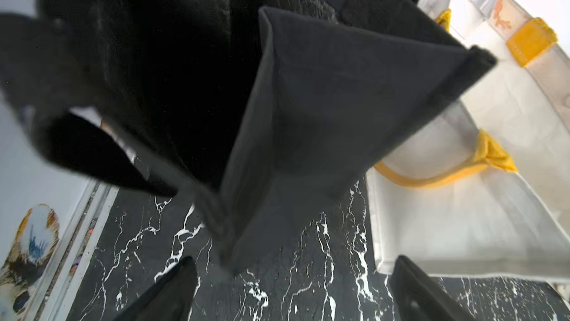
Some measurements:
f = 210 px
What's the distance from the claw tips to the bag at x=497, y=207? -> 7.2 in.
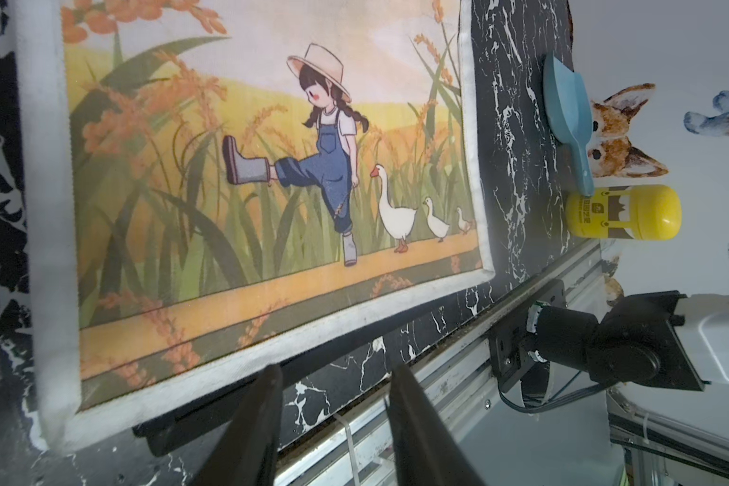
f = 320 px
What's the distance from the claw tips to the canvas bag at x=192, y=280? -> 3.8 in.
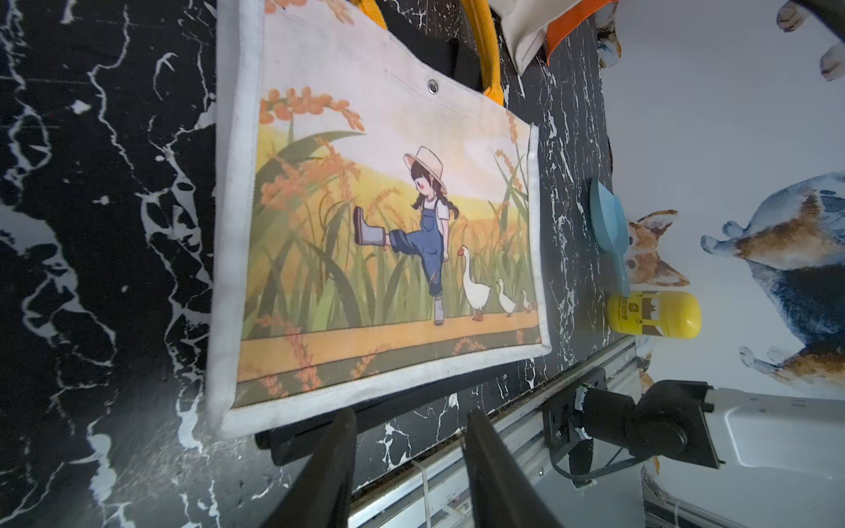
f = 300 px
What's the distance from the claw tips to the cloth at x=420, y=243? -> 6.3 in.
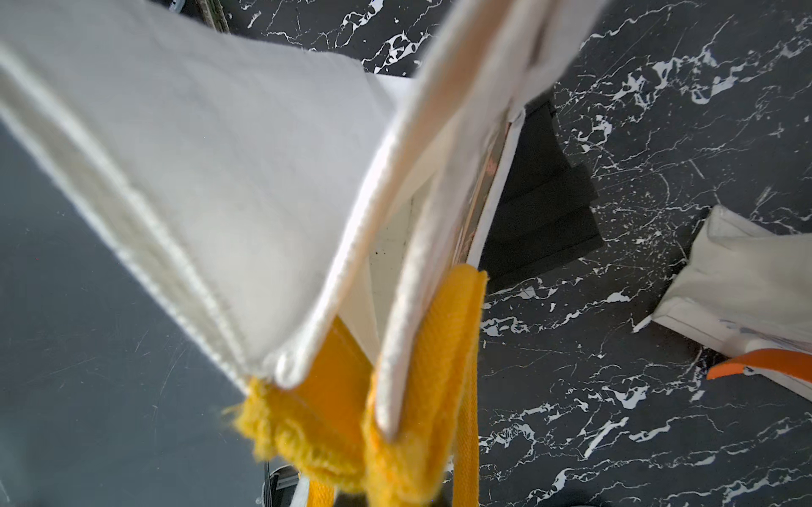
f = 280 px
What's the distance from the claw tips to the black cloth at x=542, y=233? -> 12.1 in.
